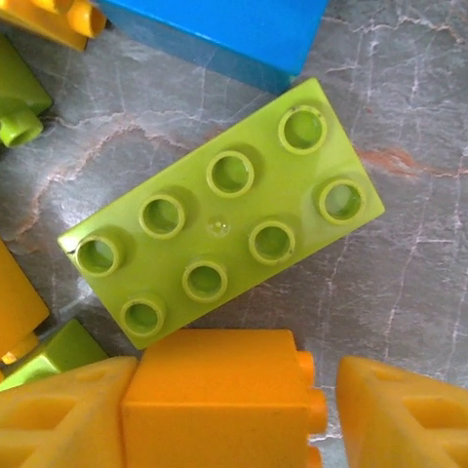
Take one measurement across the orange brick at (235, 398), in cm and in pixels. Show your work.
Physical size: about 3.7 cm
Edge pixels: (124, 398), (312, 398)
Size in the image = 312 - 124 = 188 px
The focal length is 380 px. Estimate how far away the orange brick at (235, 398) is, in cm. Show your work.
Depth = focal length * physical size / size in the image = 380 * 3.7 / 188 = 7.5 cm
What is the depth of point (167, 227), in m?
0.080
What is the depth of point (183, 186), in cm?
7.8
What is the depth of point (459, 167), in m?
0.095
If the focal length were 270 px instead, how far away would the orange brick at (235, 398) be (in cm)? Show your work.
Depth = focal length * physical size / size in the image = 270 * 3.7 / 188 = 5.3 cm
